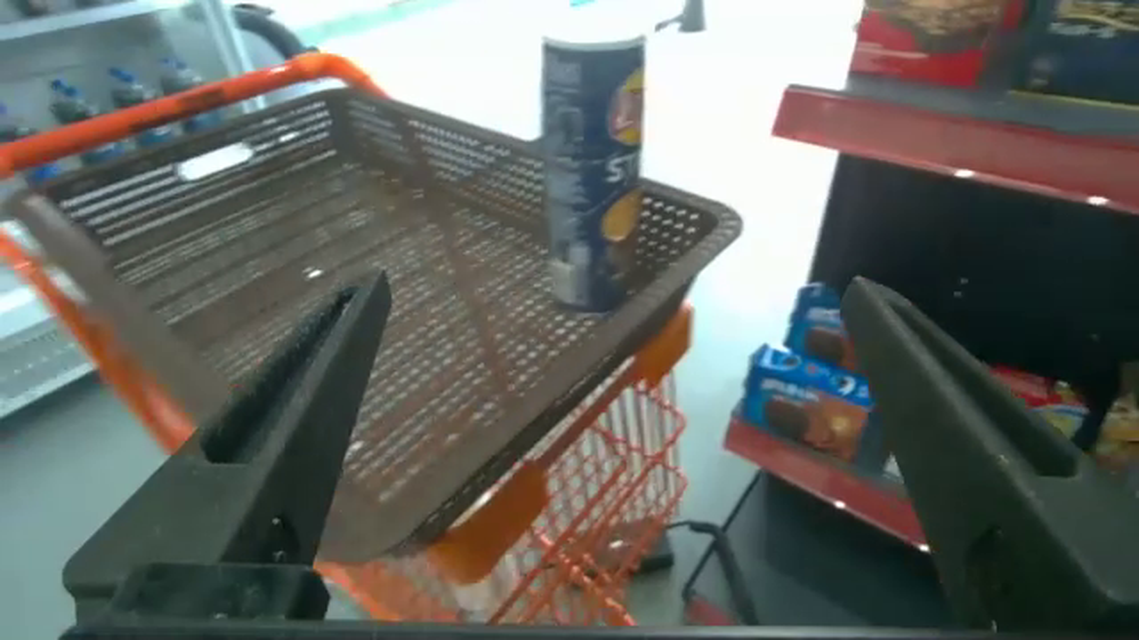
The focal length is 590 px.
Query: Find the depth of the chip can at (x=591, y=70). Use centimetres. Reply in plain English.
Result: The depth of the chip can at (x=591, y=70) is 33.6 cm.
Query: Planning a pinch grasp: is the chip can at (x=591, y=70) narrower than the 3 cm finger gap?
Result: no
